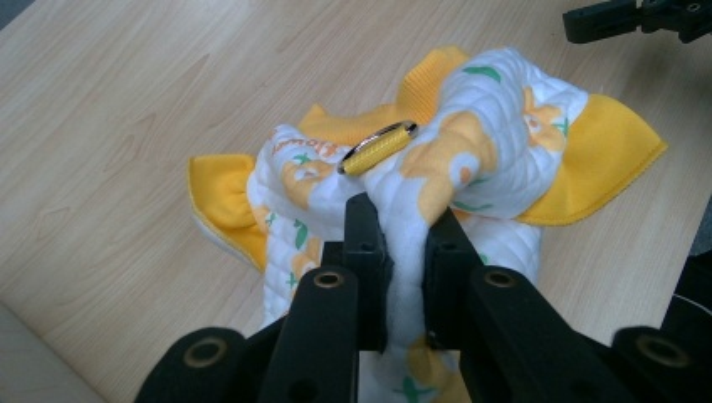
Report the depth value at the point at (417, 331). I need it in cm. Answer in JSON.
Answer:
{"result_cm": 8.3}
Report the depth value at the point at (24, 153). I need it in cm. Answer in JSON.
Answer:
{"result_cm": 30.0}
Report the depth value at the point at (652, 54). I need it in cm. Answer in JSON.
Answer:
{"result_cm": 30.8}
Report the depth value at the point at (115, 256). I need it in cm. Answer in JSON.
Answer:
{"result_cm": 27.1}
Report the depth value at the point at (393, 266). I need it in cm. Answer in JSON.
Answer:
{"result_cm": 8.5}
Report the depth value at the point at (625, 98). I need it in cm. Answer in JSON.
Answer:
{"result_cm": 29.6}
